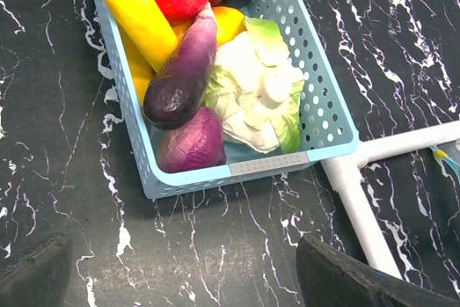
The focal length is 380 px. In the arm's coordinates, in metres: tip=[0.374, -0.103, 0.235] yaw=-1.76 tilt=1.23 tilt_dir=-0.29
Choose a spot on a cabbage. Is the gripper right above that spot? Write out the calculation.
Cabbage: at (254, 91)
Spot straight below the gripper: (121, 295)
Offset right in the image ~ 0.105 m
Offset up in the image ~ 0.182 m
Image right, in the arm's axes = (cos(yaw), sin(yaw)) = (cos(-1.76), sin(-1.76)) = (-0.188, -0.982)
Image up, in the arm's axes = (-sin(yaw), cos(yaw)) = (0.982, -0.188)
Move = offset right * image right + offset up * image up = 0.105 * (-0.188, -0.982) + 0.182 * (0.982, -0.188) = (0.159, -0.137) m
Target = tip + move = (0.374, -0.103) + (0.159, -0.137) = (0.533, -0.240) m
Distance to move = sqrt(0.159**2 + (-0.137)**2) = 0.210 m
Lined up (within 0.02 m)? 0.210 >= 0.02, so no
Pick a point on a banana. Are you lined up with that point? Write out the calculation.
Banana: at (141, 18)
Spot straight below the gripper: (121, 295)
Offset right in the image ~ -0.008 m (as if seen from straight overhead; perspective puts the point's pixel right of the landing spot)
Offset up in the image ~ 0.221 m
Image right, in the arm's axes = (cos(yaw), sin(yaw)) = (cos(-1.76), sin(-1.76)) = (-0.188, -0.982)
Image up, in the arm's axes = (-sin(yaw), cos(yaw)) = (0.982, -0.188)
Move = offset right * image right + offset up * image up = -0.008 * (-0.188, -0.982) + 0.221 * (0.982, -0.188) = (0.219, -0.034) m
Target = tip + move = (0.374, -0.103) + (0.219, -0.034) = (0.593, -0.137) m
Distance to move = sqrt(0.219**2 + (-0.034)**2) = 0.222 m
Lined up (within 0.02 m)? 0.222 >= 0.02, so no
